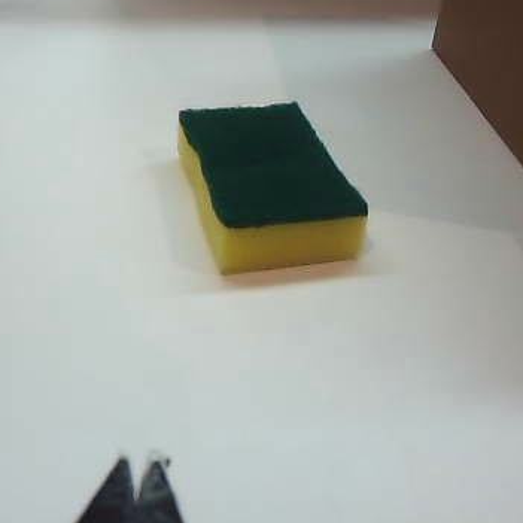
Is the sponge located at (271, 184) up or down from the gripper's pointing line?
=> Shift down.
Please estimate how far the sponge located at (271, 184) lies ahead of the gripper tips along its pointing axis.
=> 0.222 m ahead.
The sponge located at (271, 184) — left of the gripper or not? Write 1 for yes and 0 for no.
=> 0
